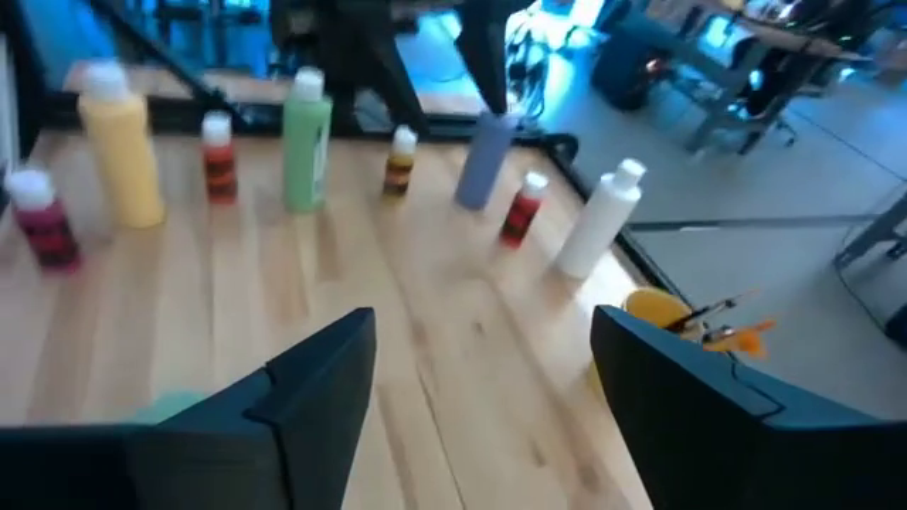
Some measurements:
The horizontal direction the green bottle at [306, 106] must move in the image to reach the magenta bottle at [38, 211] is left.
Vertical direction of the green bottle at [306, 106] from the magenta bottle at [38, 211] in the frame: up
